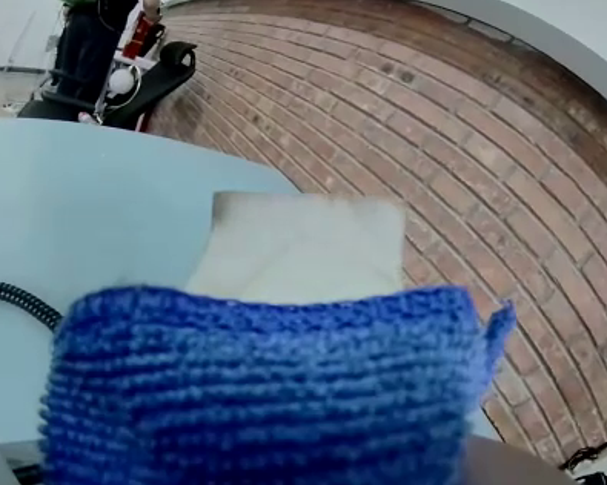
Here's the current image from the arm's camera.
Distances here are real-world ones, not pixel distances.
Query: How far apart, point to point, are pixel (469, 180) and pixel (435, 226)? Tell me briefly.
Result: Straight line: 0.128 metres.
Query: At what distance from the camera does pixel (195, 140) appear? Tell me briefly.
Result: Around 1.205 metres.
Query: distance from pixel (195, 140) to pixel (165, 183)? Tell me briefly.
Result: Looks like 1.042 metres.
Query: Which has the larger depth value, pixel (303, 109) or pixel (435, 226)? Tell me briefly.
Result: pixel (303, 109)
